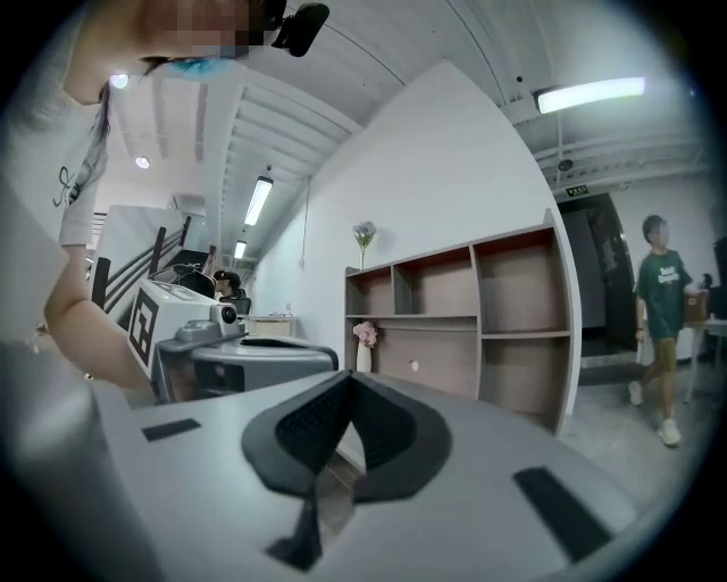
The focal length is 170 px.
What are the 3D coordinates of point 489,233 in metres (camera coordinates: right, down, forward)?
(0.501, -0.215, 0.542)

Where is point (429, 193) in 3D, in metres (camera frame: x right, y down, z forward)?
(0.358, -0.472, 0.742)

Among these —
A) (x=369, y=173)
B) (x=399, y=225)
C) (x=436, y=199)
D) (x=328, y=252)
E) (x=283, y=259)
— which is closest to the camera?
(x=436, y=199)

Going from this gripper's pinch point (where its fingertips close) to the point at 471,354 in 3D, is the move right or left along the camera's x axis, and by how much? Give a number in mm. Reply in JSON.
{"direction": "right", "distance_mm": 422}

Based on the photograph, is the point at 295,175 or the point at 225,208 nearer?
the point at 295,175

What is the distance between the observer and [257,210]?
2139 millimetres

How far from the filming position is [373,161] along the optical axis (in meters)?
1.093

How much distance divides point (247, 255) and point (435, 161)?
4891 mm

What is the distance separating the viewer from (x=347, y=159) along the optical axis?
4.547 feet

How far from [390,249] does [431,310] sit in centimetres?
40.6

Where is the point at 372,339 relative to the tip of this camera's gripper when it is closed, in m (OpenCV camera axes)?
(0.081, 0.190, 0.723)

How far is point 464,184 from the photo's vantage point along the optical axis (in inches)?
24.17

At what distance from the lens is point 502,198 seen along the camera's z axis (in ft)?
1.628

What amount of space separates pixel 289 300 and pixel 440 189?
6.314 ft

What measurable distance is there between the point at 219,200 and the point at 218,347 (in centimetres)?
321.9

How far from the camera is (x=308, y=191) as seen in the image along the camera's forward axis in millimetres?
2027

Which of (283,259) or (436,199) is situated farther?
(283,259)

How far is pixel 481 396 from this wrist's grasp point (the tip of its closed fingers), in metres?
0.576

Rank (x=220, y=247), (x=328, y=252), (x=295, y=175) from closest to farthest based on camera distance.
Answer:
(x=328, y=252) < (x=295, y=175) < (x=220, y=247)

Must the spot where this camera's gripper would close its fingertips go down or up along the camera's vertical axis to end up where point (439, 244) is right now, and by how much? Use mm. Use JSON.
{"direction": "up", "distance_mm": 252}

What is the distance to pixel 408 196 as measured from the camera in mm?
842

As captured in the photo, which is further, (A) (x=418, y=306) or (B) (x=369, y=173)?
(B) (x=369, y=173)

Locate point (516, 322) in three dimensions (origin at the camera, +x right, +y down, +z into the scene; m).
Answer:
(0.520, 0.105, 0.438)

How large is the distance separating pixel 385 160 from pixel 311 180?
140.6 centimetres

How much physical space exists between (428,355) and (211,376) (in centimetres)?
73.1

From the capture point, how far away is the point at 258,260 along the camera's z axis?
4.263 m

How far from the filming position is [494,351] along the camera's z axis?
0.476 m
